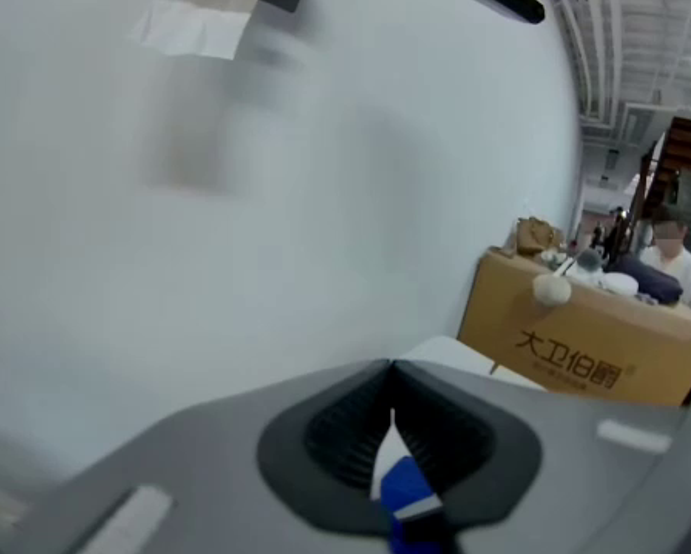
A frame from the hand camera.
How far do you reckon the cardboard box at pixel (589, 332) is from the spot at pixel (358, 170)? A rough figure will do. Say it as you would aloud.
Seventy-nine centimetres
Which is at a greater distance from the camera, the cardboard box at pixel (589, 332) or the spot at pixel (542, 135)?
The spot at pixel (542, 135)
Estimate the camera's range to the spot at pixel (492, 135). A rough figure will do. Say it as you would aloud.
Fifty-six centimetres
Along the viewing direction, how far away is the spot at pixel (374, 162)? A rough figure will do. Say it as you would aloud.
Thirty-eight centimetres
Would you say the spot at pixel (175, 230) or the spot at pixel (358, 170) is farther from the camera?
The spot at pixel (358, 170)
